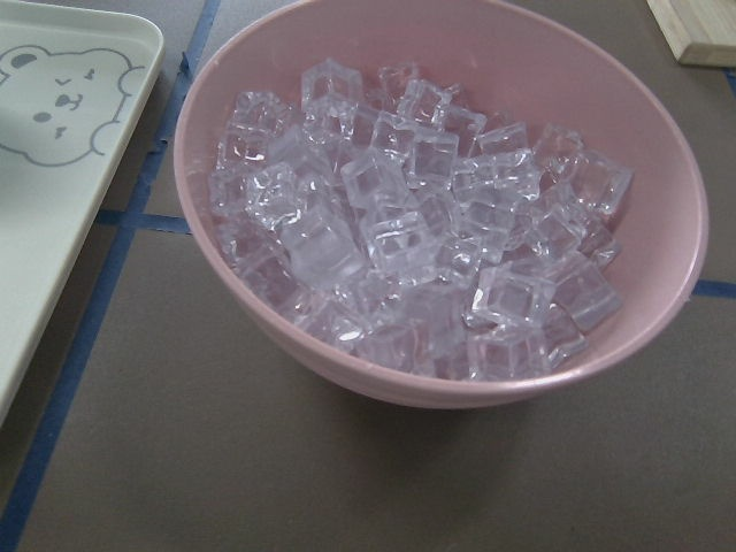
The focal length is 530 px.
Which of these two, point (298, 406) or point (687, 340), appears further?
point (687, 340)

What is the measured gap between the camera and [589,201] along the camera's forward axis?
0.244 meters

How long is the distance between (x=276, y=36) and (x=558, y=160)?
0.469 ft

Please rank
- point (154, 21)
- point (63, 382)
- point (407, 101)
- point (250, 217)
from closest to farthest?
1. point (250, 217)
2. point (63, 382)
3. point (407, 101)
4. point (154, 21)

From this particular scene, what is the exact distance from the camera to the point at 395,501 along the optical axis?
0.740ft

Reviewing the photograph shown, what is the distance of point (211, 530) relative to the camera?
21.3 cm

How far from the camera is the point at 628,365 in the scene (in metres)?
0.271

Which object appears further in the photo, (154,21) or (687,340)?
(154,21)

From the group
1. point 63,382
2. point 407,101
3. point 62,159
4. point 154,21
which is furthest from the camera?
point 154,21

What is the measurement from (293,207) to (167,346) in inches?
3.82

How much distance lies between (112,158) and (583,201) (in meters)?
0.242

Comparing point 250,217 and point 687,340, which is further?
point 687,340

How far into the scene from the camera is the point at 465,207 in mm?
237

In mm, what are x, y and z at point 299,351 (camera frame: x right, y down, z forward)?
(-22, 23, 170)

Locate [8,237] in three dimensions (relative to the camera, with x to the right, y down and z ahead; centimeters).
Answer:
(-18.3, -2.1, 27.0)

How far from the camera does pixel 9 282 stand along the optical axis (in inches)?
10.14

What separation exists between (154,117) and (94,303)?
0.128m

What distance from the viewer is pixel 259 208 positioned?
0.688 feet

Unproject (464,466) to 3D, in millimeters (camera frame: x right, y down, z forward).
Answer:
(42, 83, 236)

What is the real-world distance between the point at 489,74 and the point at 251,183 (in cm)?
14.1

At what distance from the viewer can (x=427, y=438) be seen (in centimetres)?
24.1

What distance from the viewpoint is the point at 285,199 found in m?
0.211

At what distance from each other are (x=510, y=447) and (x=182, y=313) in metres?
0.167
